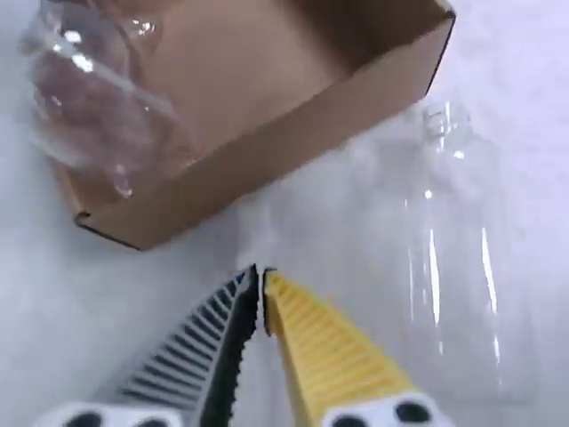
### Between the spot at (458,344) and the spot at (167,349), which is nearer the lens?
the spot at (167,349)

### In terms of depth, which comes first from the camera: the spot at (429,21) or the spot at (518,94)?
the spot at (429,21)

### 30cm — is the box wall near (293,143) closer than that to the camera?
yes

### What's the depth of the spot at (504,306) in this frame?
about 16.4cm

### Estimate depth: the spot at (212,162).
about 15.6cm

